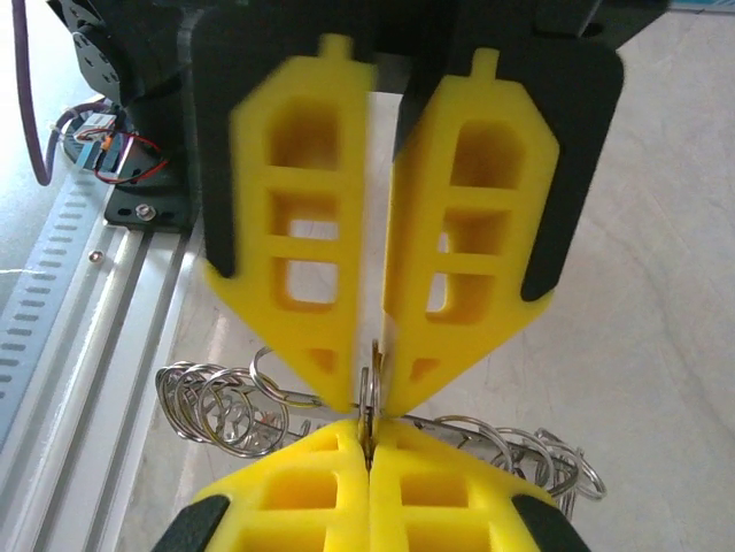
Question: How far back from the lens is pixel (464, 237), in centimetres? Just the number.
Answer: 8.1

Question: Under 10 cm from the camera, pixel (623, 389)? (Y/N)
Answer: N

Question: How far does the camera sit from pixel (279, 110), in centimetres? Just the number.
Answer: 6.5

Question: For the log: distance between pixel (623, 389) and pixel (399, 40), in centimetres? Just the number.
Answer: 30.4

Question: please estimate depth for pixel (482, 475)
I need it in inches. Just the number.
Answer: 2.7

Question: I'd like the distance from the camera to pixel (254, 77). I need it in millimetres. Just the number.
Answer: 63

